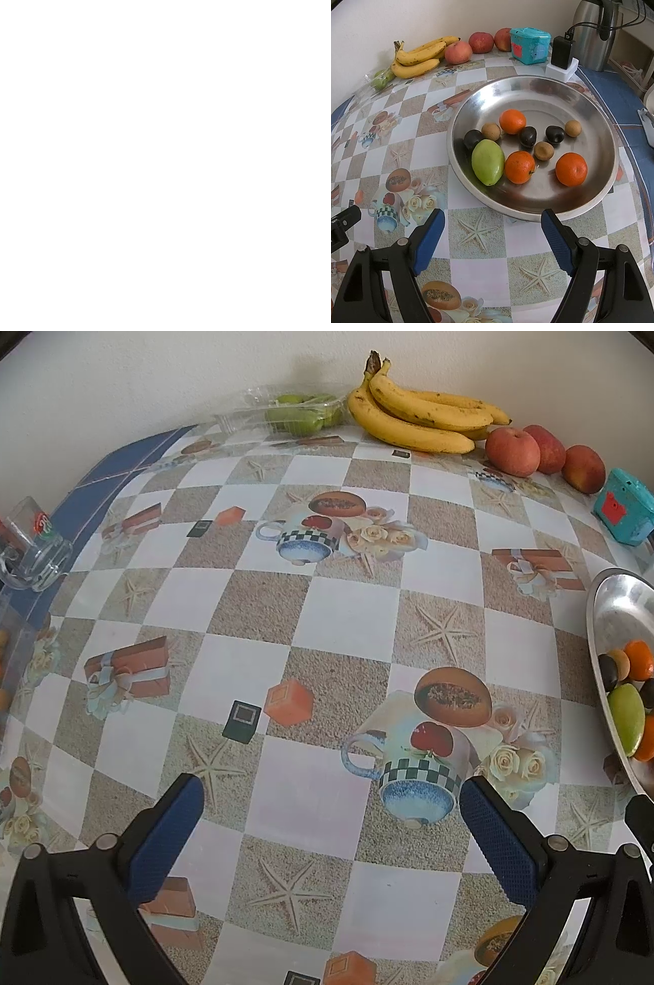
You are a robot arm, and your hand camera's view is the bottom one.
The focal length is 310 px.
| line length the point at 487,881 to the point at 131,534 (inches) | 18 |
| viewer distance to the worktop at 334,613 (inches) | 8 |
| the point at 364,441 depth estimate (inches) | 13 |
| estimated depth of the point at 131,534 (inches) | 11 |
